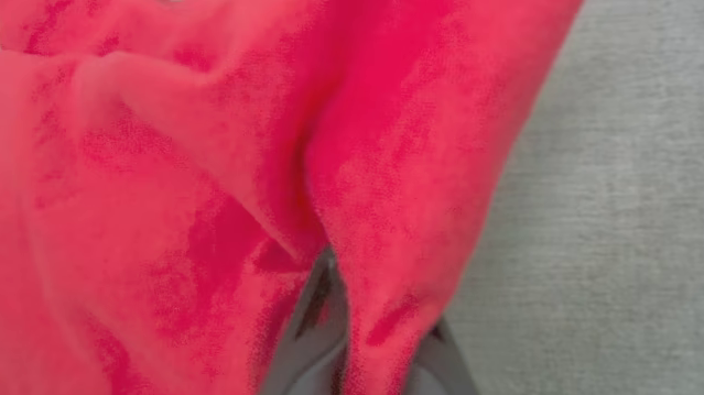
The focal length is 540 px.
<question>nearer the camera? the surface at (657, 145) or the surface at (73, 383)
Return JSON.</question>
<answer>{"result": "surface at (73, 383)"}</answer>
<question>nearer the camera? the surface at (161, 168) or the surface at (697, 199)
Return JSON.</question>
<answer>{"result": "surface at (161, 168)"}</answer>
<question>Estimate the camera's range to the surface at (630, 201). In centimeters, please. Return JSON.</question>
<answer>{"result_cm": 15.6}</answer>
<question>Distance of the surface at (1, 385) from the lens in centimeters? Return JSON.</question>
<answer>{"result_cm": 14.3}</answer>
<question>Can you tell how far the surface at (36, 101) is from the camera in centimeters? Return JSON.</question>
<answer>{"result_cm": 14.3}</answer>
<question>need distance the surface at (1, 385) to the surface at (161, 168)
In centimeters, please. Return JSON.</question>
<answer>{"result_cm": 8.0}</answer>
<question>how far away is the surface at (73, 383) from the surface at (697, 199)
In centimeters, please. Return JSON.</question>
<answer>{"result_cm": 17.9}</answer>
